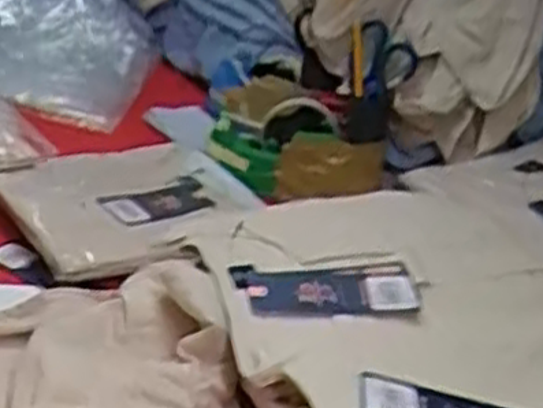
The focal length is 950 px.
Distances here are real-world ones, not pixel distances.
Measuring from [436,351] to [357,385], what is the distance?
86 millimetres

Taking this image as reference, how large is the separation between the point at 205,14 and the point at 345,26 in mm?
351

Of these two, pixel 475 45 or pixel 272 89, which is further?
pixel 272 89

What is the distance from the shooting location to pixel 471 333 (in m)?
0.678

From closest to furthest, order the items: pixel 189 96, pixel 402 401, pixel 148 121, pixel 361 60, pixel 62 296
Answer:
pixel 402 401
pixel 62 296
pixel 361 60
pixel 148 121
pixel 189 96

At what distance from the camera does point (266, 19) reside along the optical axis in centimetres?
126.8

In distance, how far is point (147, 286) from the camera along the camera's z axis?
72.9 centimetres

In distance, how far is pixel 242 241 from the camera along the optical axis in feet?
2.421

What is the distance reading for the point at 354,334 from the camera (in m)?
0.646

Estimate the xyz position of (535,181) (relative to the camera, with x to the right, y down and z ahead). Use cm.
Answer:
(25.6, -2.2, 95.5)

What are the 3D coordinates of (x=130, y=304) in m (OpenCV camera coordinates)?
(-0.107, 0.076, 0.713)

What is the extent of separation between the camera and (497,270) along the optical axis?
29.87 inches

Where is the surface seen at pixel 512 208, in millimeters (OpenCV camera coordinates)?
(213, 4, 871)

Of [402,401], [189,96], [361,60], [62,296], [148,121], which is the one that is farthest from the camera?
[189,96]

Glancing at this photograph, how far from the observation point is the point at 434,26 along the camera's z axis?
0.990m

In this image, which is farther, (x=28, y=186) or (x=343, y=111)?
(x=343, y=111)

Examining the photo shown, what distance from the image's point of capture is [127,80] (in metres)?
1.187

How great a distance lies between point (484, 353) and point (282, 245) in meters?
0.180

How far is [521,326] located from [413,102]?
0.359 meters

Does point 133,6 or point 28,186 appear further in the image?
point 133,6

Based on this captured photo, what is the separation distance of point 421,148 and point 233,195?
0.698 feet

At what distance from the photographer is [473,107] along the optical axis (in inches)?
38.90

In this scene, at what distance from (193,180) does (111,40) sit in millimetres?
430
